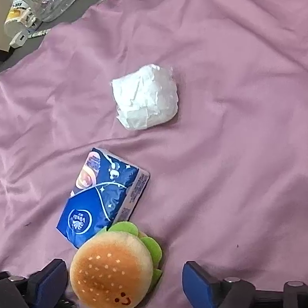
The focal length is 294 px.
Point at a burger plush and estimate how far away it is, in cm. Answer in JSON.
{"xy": [111, 274], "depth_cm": 16.1}
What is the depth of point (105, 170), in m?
0.21
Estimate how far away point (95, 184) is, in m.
0.21
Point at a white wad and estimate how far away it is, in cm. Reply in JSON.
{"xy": [146, 95], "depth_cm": 19.1}
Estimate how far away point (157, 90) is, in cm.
18.8
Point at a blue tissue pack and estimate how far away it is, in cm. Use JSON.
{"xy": [101, 197], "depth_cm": 20.3}
